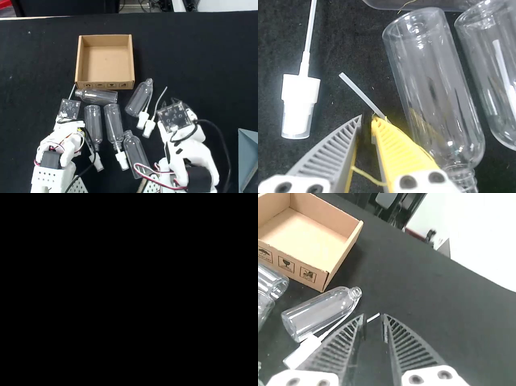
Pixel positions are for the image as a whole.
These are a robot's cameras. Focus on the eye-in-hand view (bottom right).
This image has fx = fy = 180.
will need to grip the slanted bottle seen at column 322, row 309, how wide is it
4.2 cm
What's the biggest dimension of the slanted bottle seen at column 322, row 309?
12.2 cm
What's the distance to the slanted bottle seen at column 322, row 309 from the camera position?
23.7 cm
